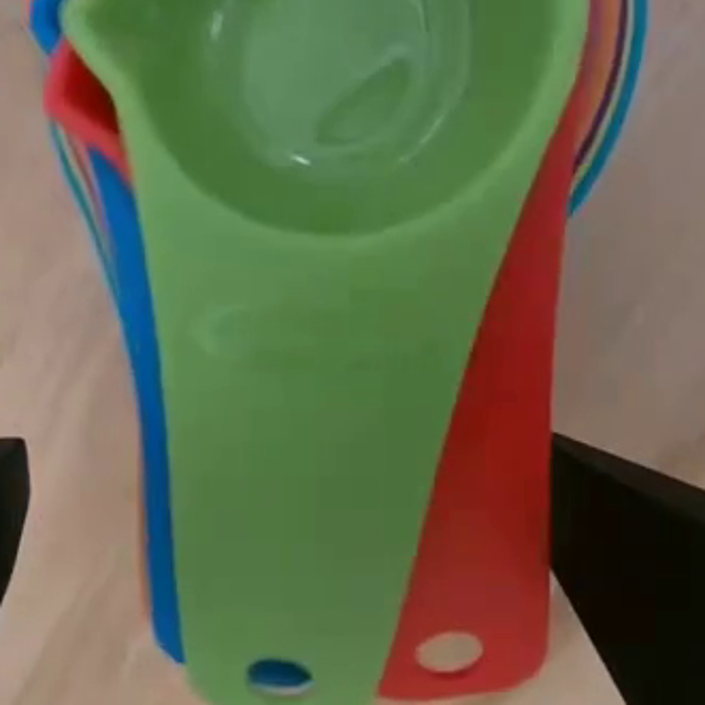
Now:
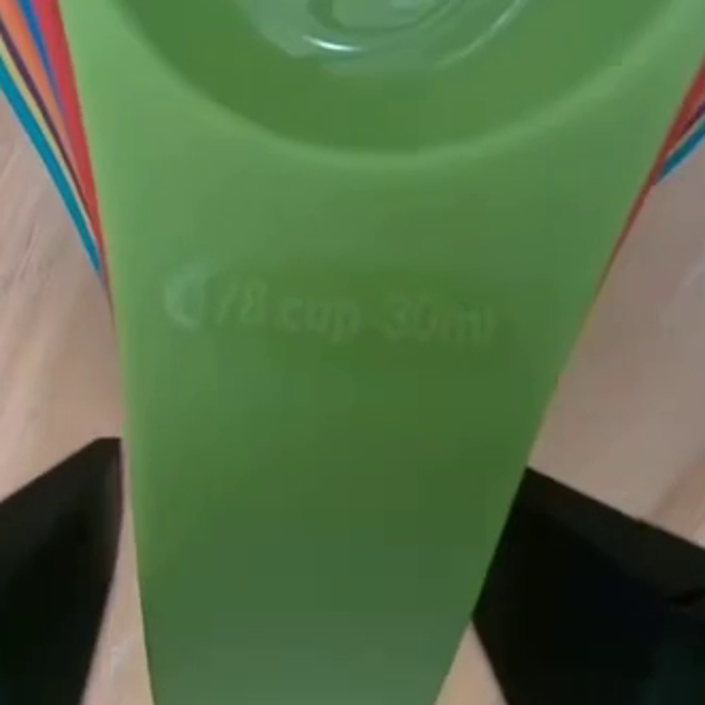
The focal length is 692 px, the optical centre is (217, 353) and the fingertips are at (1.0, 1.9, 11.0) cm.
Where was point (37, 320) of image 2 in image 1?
[89, 348]
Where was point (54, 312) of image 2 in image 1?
[102, 341]
